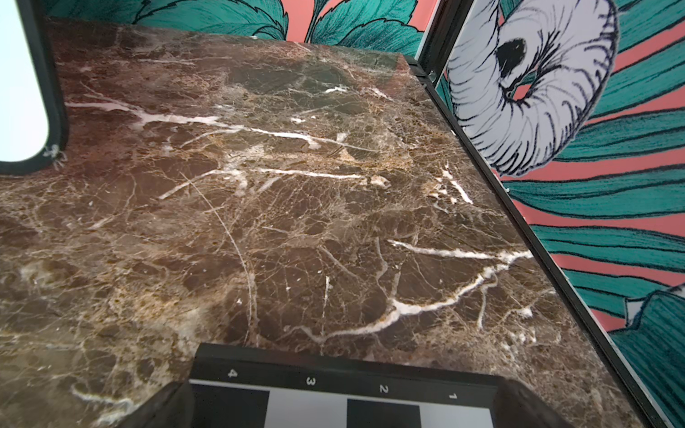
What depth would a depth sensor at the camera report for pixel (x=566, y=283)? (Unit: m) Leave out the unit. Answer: 0.233
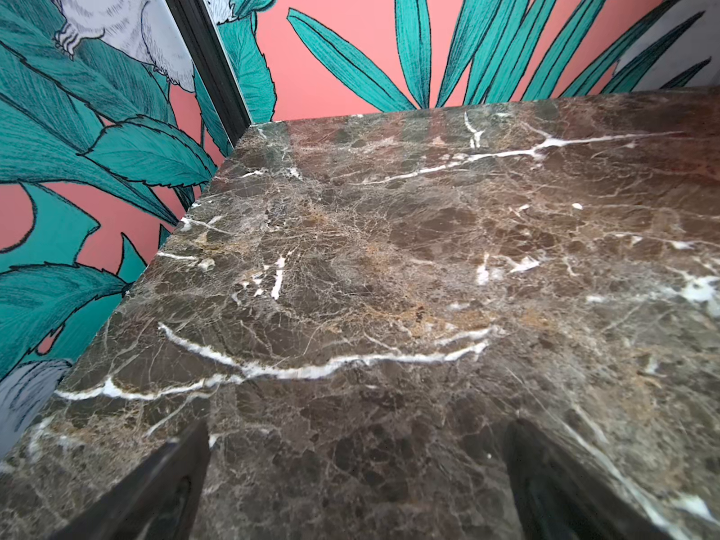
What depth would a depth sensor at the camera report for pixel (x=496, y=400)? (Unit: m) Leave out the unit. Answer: 0.162
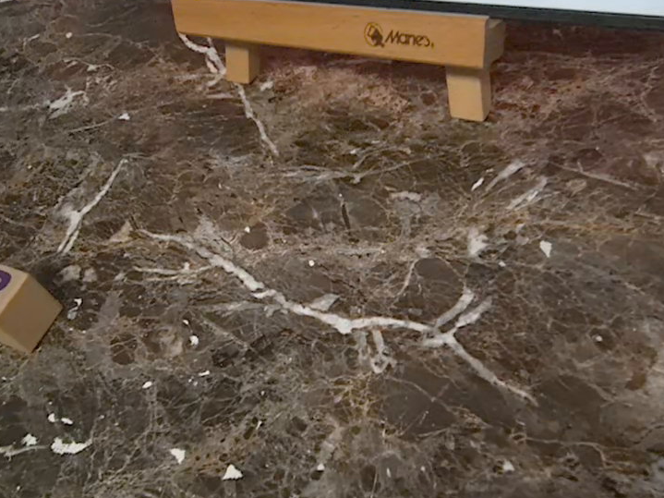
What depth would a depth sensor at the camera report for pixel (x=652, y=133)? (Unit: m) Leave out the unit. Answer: 0.303
